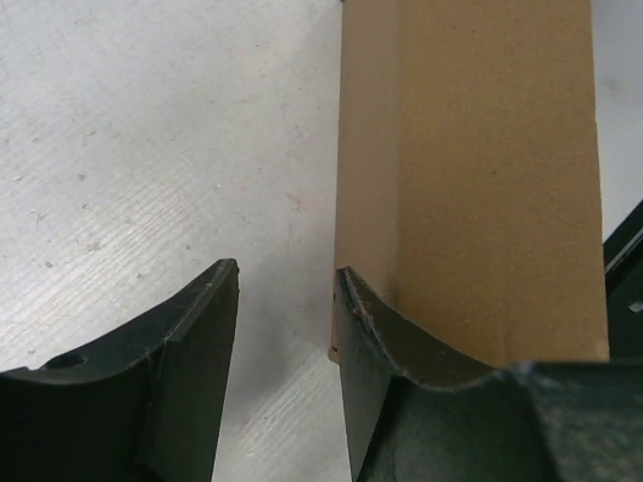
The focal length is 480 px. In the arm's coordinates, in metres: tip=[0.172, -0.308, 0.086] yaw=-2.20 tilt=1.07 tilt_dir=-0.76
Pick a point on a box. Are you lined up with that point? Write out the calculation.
Box: at (469, 201)
Going straight down, the gripper lands at: (256, 283)
Error right in the image ≈ 0.047 m
Error up in the image ≈ 0.019 m
Image right, in the arm's axes = (cos(yaw), sin(yaw)) = (cos(-2.20), sin(-2.20)) = (-0.589, -0.808)
Image up, in the arm's axes = (-sin(yaw), cos(yaw)) = (0.808, -0.589)
Move = error right × image right + error up × image up = 0.047 × (-0.589, -0.808) + 0.019 × (0.808, -0.589) = (-0.012, -0.049) m
Target = tip + move = (0.172, -0.308) + (-0.012, -0.049) = (0.160, -0.357) m
Length of the move = √((-0.012)² + (-0.049)²) = 0.050 m
Lined up (within 0.02 m)? 0.050 ≥ 0.02, so no
